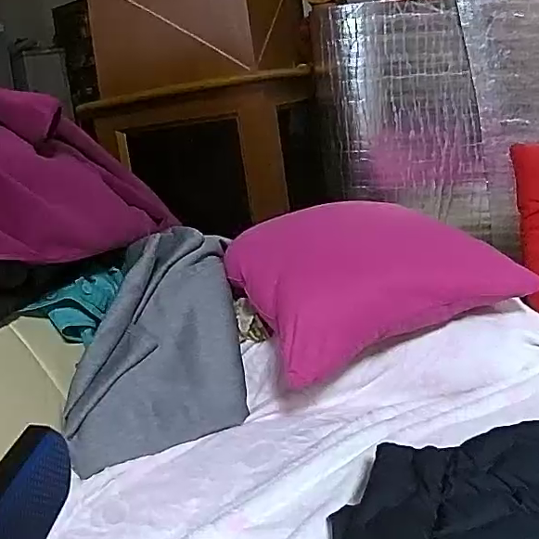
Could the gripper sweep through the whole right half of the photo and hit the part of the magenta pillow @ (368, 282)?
Yes.
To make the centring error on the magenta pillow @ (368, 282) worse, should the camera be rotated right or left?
Left.
